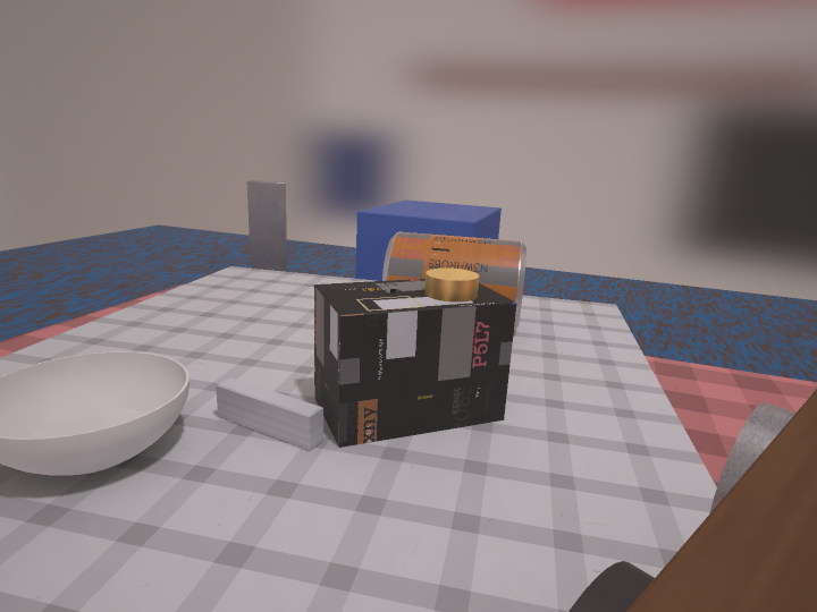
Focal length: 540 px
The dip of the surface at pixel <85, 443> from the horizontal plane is 81°.
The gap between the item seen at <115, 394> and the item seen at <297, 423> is 16 millimetres.
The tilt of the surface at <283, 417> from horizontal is 90°.
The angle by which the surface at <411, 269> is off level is 67°.
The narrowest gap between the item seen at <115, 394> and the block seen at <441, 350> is 66 millimetres.
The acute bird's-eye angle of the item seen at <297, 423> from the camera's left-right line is 28°.
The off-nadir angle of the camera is 73°.
